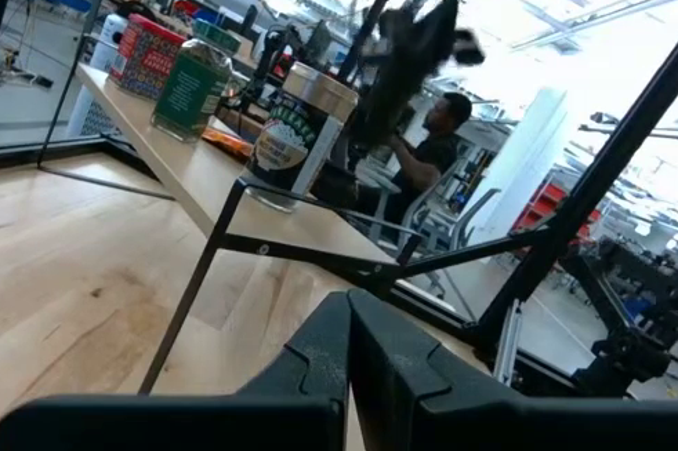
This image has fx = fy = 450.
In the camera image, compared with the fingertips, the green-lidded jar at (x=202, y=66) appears higher.
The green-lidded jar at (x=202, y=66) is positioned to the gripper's left.
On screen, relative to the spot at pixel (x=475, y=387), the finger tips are higher.
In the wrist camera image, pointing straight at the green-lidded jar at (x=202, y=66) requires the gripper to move up.
